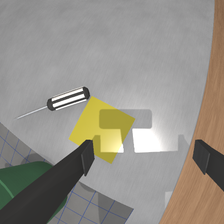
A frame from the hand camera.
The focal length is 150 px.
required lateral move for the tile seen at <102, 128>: left
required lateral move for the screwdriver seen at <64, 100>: left
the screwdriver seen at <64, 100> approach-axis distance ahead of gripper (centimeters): 4
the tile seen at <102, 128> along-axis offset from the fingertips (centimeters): 5
